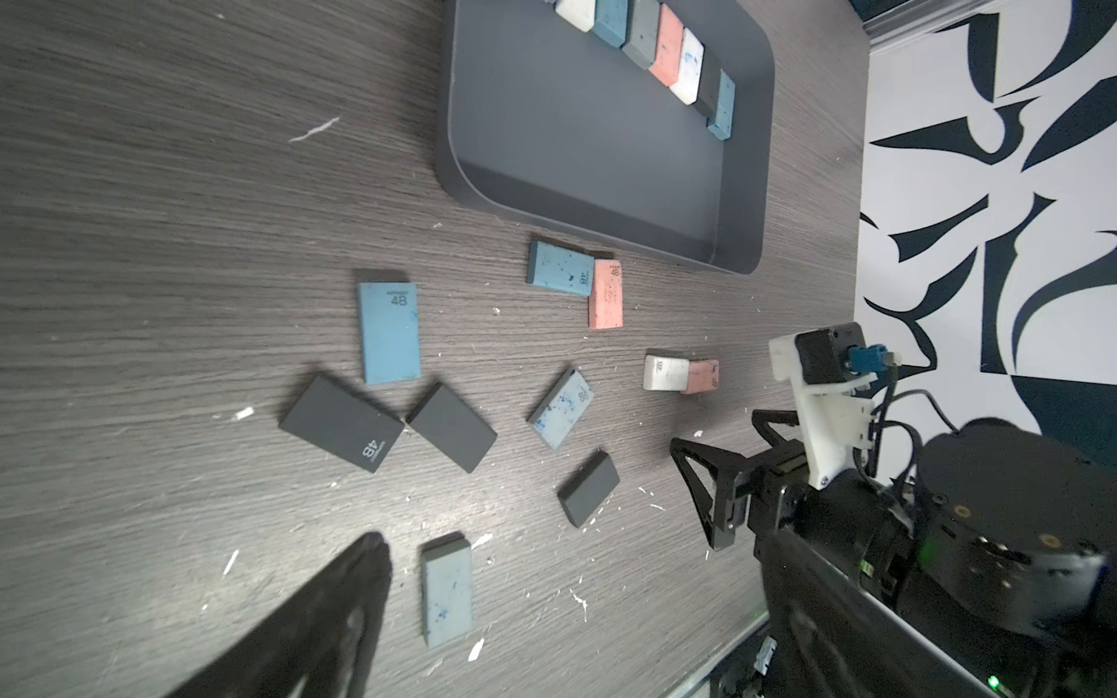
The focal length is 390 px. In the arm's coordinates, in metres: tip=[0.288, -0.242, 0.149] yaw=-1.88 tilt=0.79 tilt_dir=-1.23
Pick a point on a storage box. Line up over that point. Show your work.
Storage box: pixel (603, 158)
Where the gripper would land: (405, 437)
Error right in the image ≈ 0.129 m
Error up in the image ≈ 0.161 m
Image right, in the arm's axes = (cos(yaw), sin(yaw)) = (cos(-1.88), sin(-1.88)) = (-0.304, -0.953)
Image up, in the arm's axes = (-sin(yaw), cos(yaw)) = (0.953, -0.304)
Move = error right × image right + error up × image up = 0.129 × (-0.304, -0.953) + 0.161 × (0.953, -0.304) = (0.114, -0.172) m
Goal = tip + move = (0.288, -0.242) + (0.114, -0.172) = (0.402, -0.414) m
Length of the move = √(0.114² + (-0.172)²) = 0.206 m
Lined up already (within 0.02 m)? 0.206 ≥ 0.02, so no
